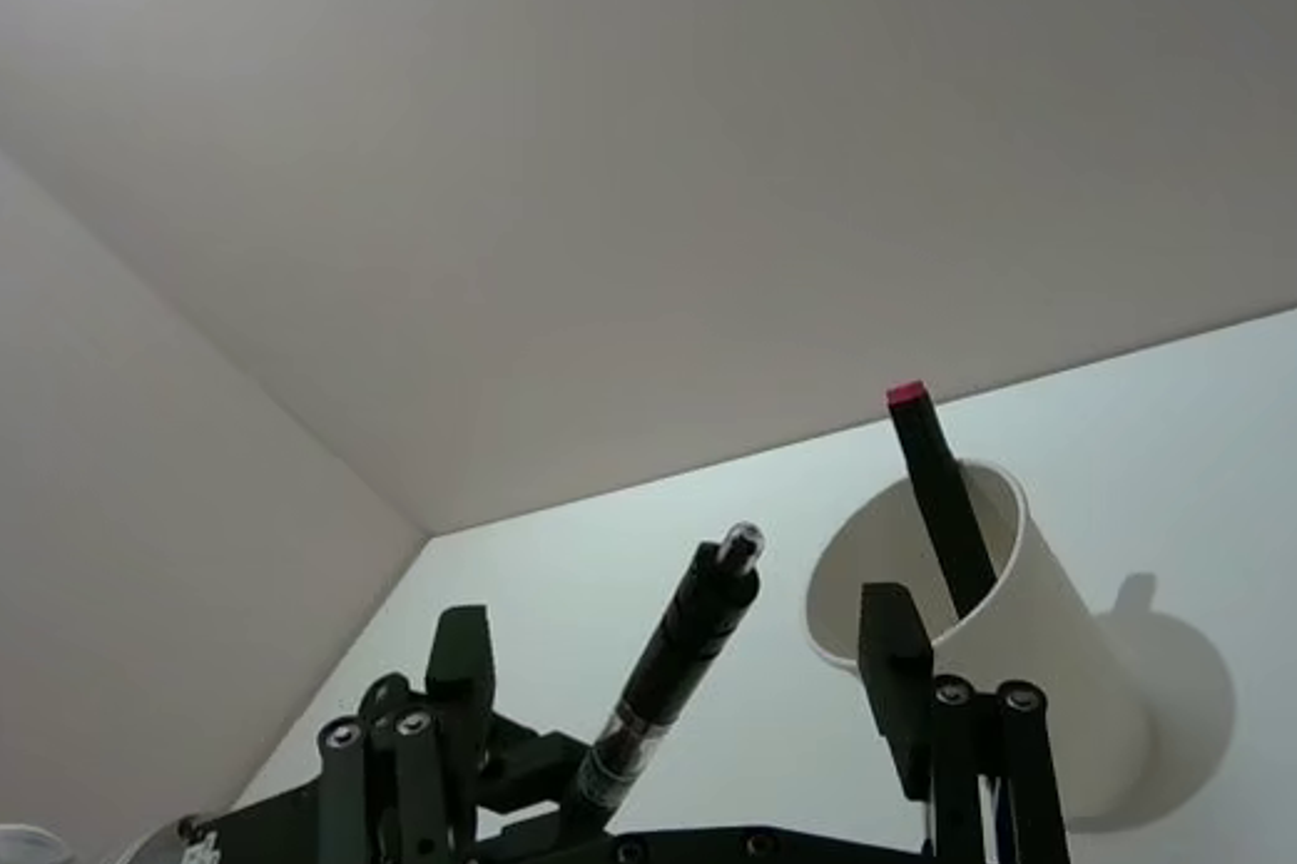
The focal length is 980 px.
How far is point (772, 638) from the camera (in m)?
0.55
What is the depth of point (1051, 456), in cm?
50.3
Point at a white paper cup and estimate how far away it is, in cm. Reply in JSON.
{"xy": [1031, 631], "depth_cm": 30.4}
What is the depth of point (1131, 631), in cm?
39.4
